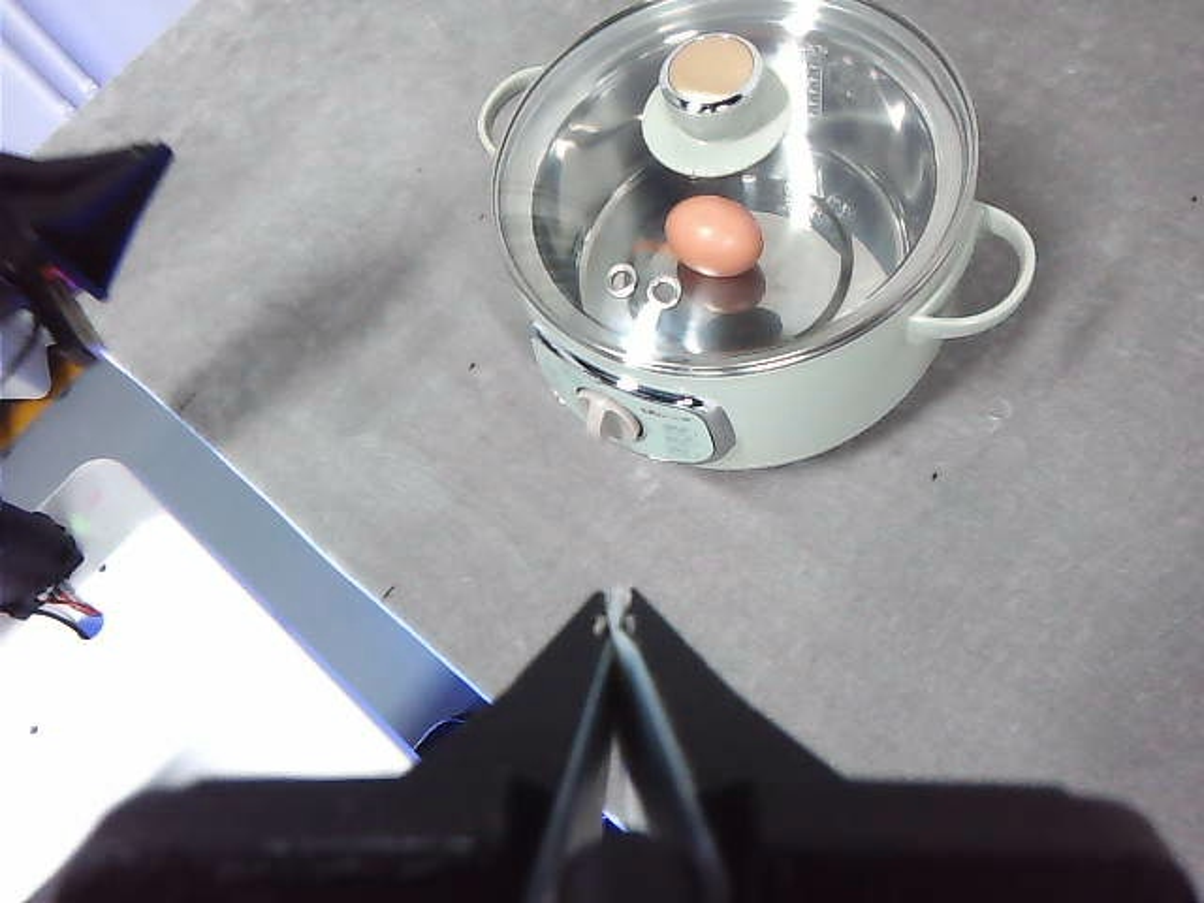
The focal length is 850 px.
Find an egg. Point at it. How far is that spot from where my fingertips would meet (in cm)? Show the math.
Where the fingertips would meet: at (615, 612), depth ~ 13.4 cm
Egg: at (712, 234), depth ~ 46.2 cm
Forward = object depth - fingertip depth = 46.2 - 13.4 = 32.8 cm
Right of the fingertips ~ 5.2 cm
Down from the fingertips ~ -14.3 cm
Straight-line distance = sqrt(forward**2 + right**2 + down**2) = sqrt(32.8**2 + 5.2**2 + (-14.3)**2) = 36.2 cm
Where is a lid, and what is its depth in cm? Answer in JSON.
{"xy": [834, 121], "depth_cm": 47.6}
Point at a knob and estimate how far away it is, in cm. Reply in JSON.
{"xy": [608, 422], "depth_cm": 43.6}
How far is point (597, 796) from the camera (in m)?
0.114
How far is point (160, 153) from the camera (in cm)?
43.8
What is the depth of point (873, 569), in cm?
47.0
